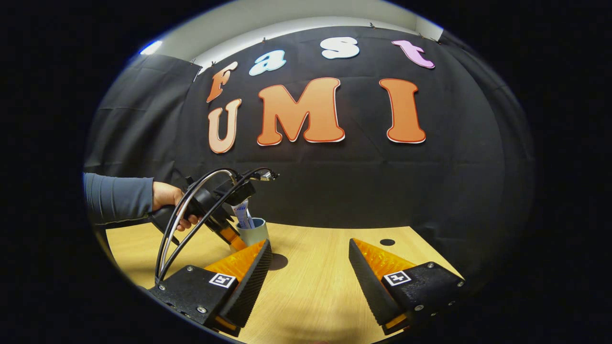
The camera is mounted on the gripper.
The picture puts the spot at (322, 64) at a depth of 47.0 centimetres.
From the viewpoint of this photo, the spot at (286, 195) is 61.4 centimetres away.
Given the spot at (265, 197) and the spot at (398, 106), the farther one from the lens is the spot at (265, 197).
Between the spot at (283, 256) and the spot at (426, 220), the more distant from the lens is the spot at (426, 220).
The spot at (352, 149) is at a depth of 49.4 centimetres.
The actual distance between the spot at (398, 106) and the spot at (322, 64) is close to 36.0 centimetres.
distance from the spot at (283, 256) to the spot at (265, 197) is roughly 33.6 centimetres
